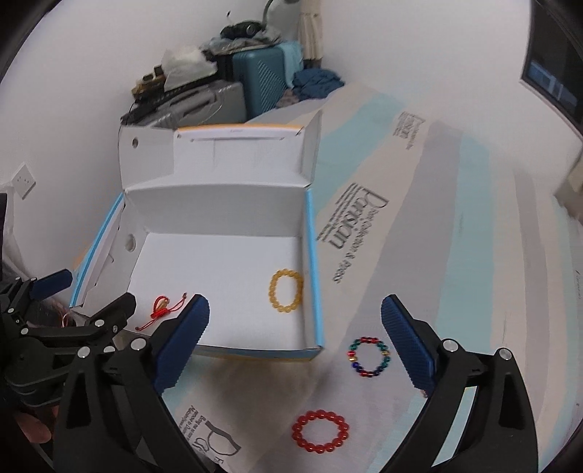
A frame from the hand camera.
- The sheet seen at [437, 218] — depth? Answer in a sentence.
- The camera sees the sheet seen at [437, 218] at a depth of 47.8 cm.
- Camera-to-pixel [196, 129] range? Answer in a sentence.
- Seen from the camera, pixel [196, 129] lies at a depth of 49.0 cm.
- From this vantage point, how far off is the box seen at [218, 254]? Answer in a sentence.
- In camera coordinates, the box seen at [218, 254] has a depth of 38.9 cm.
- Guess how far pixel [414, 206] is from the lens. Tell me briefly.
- Judging by eye, pixel [414, 206] is 49.8 cm from the camera.
